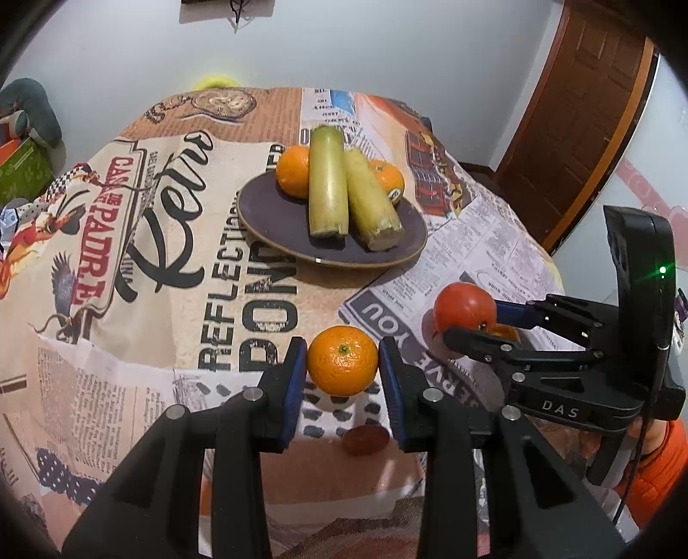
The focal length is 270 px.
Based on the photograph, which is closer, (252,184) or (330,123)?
(252,184)

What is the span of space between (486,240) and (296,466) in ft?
1.04

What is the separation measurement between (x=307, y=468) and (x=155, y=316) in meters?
0.15

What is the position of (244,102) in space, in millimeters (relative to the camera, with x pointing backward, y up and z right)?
(-401, 336, -191)

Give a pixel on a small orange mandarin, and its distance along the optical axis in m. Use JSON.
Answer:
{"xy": [343, 360], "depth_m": 0.107}

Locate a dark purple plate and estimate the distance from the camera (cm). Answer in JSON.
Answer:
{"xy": [275, 219], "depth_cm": 23.8}

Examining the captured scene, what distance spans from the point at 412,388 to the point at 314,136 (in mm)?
227

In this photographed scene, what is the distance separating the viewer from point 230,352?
0.16 metres

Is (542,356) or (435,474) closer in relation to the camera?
(435,474)

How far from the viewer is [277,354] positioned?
0.17 metres

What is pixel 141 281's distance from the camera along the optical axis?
0.17 metres

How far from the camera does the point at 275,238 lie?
20.6cm

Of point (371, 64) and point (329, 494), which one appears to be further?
point (371, 64)

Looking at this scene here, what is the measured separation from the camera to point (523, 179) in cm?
164.3

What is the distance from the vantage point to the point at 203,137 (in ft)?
0.98

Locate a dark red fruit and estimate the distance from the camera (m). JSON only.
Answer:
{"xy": [366, 439], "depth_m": 0.132}

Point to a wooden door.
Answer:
(576, 125)

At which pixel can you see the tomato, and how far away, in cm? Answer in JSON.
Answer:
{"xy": [465, 311], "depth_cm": 16.2}

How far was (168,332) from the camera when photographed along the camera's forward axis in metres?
0.16

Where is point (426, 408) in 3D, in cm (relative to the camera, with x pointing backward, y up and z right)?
(-7.2, -4.1, 2.6)

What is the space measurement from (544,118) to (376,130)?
1896 millimetres

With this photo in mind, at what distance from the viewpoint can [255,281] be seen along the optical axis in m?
0.20
